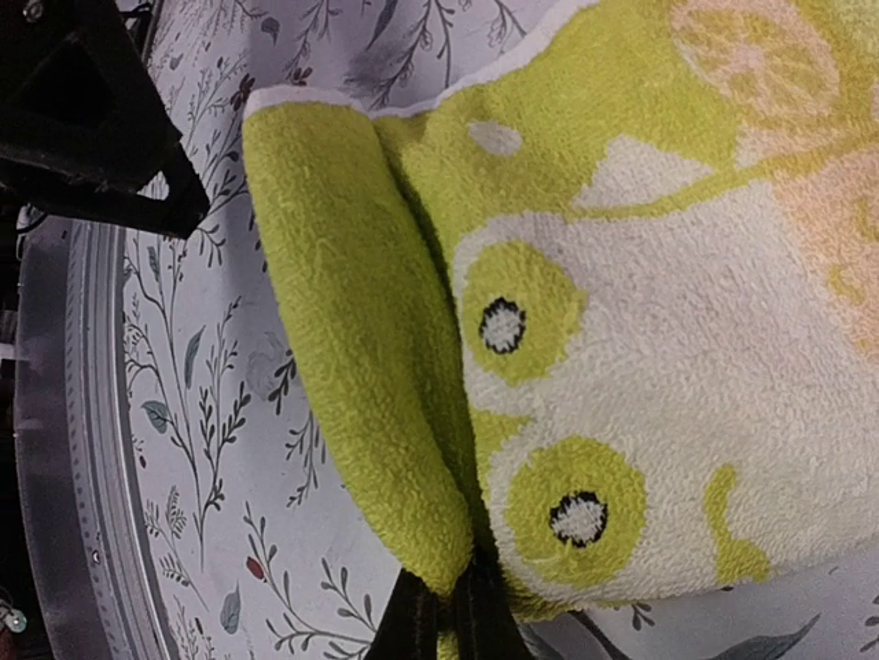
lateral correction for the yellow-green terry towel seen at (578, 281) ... Right
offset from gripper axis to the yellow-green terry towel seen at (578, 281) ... 2.3 centimetres to the right, then 6.0 centimetres up
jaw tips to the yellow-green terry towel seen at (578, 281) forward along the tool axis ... 1.4 centimetres
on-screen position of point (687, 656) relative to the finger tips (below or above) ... Below
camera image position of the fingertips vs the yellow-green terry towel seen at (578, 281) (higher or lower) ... Lower
